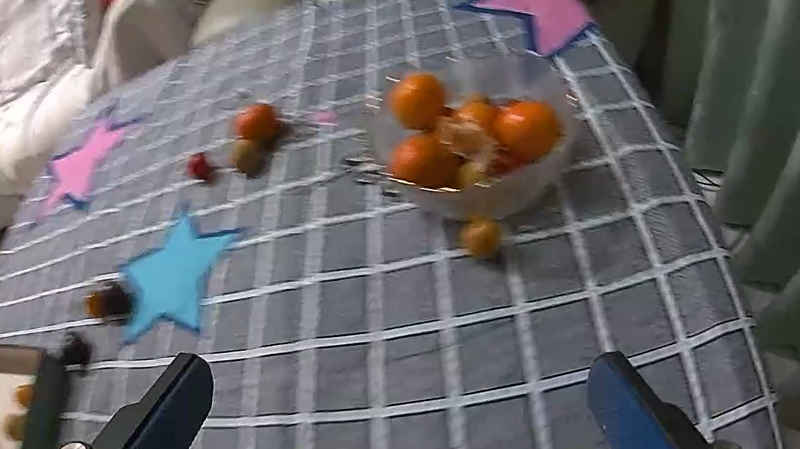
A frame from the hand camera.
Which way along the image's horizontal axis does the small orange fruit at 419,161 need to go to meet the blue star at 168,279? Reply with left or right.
left
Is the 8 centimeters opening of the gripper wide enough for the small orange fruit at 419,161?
yes
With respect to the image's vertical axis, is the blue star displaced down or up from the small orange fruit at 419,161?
down
